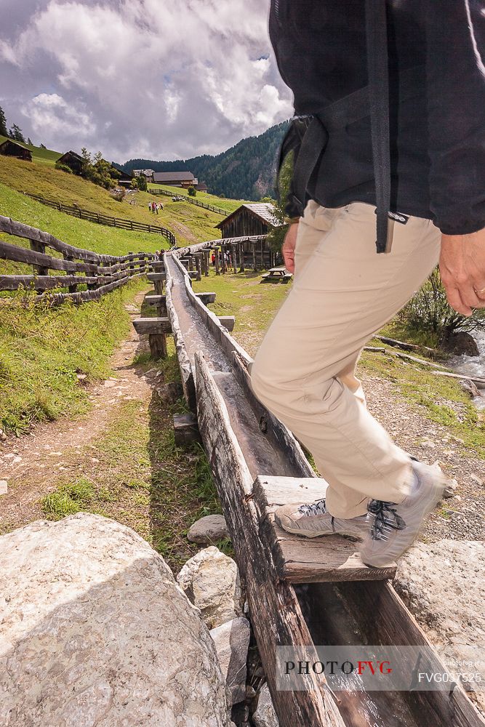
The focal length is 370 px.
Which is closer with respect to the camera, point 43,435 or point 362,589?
point 362,589

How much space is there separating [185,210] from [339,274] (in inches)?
2630

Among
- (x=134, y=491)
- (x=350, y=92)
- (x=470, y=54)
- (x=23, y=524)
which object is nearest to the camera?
(x=470, y=54)

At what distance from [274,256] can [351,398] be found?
30623mm

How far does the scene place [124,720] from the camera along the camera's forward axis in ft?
3.60

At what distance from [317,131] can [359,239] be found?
0.39 metres

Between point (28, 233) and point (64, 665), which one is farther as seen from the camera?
point (28, 233)

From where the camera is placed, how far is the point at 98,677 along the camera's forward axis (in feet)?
3.88

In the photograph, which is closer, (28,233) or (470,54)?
(470,54)

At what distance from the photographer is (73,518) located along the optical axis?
74.2 inches

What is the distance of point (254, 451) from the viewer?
3111 millimetres

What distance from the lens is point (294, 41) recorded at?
1.15 m

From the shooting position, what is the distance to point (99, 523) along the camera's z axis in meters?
1.84

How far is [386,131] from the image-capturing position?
98 centimetres

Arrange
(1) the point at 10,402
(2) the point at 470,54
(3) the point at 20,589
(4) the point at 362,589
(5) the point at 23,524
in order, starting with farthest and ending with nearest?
(1) the point at 10,402, (5) the point at 23,524, (4) the point at 362,589, (3) the point at 20,589, (2) the point at 470,54

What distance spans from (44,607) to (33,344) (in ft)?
13.6

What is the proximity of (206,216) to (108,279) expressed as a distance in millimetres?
55678

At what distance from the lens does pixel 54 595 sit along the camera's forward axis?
1438 mm

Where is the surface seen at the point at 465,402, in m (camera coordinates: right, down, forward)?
(3.66, 0.64, 6.12)

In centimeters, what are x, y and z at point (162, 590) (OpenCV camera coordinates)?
(-33, 95, 155)

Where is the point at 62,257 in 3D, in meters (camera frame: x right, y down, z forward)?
(-6.91, -4.06, 14.26)

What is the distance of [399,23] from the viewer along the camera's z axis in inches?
39.5

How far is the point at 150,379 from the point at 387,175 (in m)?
5.14
